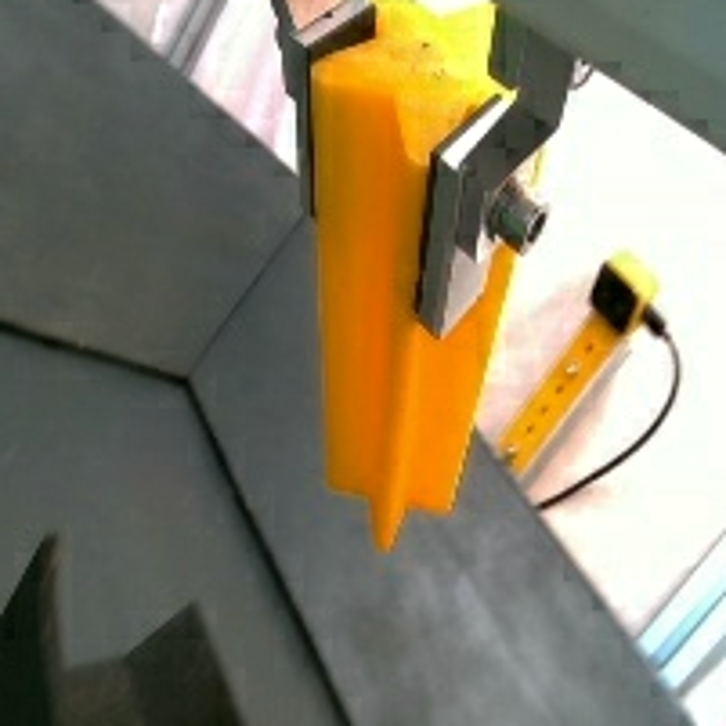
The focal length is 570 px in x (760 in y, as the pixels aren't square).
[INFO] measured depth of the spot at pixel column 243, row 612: 388 millimetres
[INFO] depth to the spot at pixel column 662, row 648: 465 millimetres
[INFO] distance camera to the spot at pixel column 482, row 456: 498 millimetres
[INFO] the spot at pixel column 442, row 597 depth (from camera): 430 millimetres
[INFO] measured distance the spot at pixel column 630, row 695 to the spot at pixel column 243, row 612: 277 millimetres
